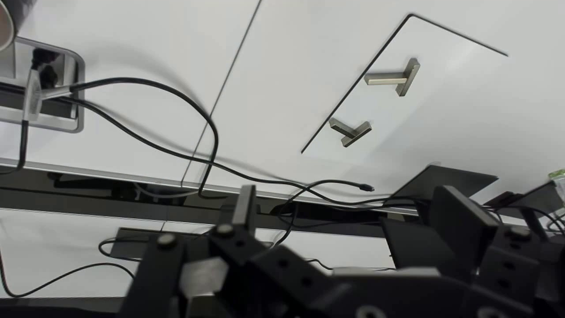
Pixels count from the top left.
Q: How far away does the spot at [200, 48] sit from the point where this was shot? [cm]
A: 40.9 centimetres
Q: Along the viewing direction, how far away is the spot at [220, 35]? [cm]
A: 39.8 centimetres
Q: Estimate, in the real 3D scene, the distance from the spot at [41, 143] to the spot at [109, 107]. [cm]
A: 14.4 centimetres
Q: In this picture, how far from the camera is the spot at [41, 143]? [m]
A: 0.510 metres
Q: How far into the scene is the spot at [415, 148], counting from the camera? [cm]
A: 66.7 centimetres
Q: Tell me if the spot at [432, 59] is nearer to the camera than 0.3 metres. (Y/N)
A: N
